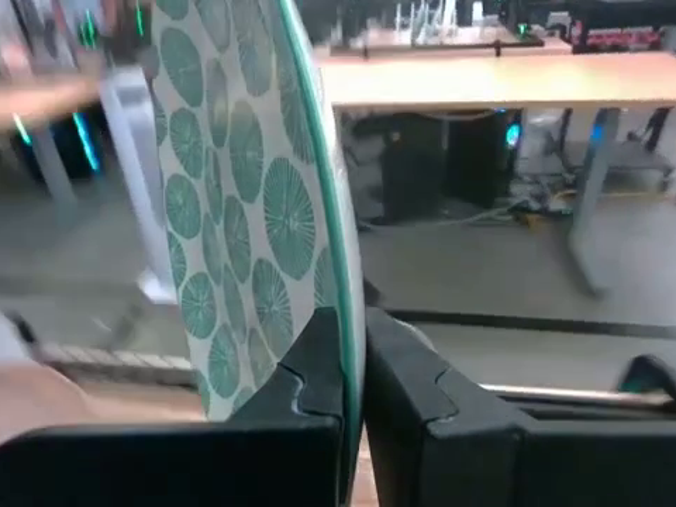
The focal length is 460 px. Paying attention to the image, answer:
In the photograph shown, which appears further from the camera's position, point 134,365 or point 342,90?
point 342,90

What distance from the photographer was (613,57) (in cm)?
193.0

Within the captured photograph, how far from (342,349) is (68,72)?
11.338ft

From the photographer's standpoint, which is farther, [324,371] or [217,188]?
[217,188]

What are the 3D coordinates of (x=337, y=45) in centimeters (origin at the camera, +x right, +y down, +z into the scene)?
(-0.5, -106.7, 233.6)

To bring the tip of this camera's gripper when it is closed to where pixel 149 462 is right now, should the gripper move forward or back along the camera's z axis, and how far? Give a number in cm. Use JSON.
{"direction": "back", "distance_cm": 7.6}

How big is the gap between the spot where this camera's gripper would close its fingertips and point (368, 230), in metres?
2.263

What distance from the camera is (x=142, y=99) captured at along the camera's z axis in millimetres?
1590

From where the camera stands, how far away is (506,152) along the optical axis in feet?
7.740

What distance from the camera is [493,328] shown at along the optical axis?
1737 mm

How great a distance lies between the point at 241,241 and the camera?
14.7 centimetres

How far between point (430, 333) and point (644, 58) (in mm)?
1434

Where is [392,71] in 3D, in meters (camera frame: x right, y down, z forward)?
(0.233, -0.788, 1.975)

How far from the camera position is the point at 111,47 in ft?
9.617

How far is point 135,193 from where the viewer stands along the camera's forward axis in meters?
1.711

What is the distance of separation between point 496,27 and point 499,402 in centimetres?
279.5

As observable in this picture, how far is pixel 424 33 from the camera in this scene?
2.289m

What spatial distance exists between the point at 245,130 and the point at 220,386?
0.342 ft

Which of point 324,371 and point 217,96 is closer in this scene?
point 324,371

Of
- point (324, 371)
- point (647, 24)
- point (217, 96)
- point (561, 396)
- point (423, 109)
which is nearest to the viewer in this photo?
point (324, 371)

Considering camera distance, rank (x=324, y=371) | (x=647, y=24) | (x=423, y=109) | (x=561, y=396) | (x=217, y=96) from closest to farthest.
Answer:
(x=324, y=371), (x=217, y=96), (x=561, y=396), (x=423, y=109), (x=647, y=24)

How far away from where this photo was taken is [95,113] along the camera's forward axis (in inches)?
120.98

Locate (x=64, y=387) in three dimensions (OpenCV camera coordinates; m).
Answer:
(-0.218, 0.107, 0.356)

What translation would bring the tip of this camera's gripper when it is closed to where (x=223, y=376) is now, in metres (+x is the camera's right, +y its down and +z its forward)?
(-0.052, 0.031, 0.070)

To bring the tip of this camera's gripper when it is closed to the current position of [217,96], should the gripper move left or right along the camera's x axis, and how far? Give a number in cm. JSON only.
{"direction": "left", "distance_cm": 4.5}

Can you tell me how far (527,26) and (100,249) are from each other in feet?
8.248

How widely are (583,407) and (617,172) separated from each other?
262.5 centimetres
